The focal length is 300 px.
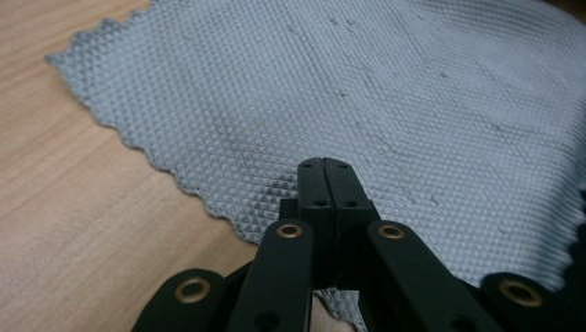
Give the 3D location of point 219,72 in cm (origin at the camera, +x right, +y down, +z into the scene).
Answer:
(-3.2, -4.0, 12.9)

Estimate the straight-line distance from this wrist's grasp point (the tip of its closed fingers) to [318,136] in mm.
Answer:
25

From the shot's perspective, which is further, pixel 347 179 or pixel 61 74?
pixel 61 74

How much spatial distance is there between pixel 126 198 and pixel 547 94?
212 millimetres

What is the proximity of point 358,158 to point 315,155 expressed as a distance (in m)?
0.016

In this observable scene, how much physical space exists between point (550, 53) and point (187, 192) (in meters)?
0.214

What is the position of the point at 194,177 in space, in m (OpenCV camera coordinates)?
(-0.036, 0.004, 0.110)

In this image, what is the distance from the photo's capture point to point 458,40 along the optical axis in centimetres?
16.9

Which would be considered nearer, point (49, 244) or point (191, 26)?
point (49, 244)

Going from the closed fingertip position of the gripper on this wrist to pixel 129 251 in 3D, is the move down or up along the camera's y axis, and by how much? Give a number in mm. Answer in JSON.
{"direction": "down", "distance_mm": 20}

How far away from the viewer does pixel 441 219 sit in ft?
0.345

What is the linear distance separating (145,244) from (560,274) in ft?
0.468

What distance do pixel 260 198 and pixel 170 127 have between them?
0.045 meters

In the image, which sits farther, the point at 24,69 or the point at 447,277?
the point at 24,69

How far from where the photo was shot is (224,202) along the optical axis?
109mm

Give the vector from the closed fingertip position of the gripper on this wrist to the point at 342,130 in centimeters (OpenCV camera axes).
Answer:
(1.2, -2.3, 1.7)

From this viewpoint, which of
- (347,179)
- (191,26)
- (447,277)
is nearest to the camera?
(447,277)

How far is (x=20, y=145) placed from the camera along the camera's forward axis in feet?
0.336

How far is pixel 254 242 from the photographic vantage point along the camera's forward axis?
4.18 inches

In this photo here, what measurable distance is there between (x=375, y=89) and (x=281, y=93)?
46 mm

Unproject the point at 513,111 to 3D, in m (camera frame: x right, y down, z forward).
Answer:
(0.111, -0.028, 0.150)

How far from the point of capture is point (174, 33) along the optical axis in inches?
5.21

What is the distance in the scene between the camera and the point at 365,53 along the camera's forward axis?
0.495 feet

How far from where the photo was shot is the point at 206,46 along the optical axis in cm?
13.3

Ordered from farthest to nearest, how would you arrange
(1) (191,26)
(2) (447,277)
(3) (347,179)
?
(1) (191,26), (3) (347,179), (2) (447,277)

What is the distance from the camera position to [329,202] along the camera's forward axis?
0.078 meters

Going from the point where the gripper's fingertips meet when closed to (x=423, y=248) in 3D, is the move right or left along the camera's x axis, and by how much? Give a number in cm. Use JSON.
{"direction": "right", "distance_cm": 1.8}
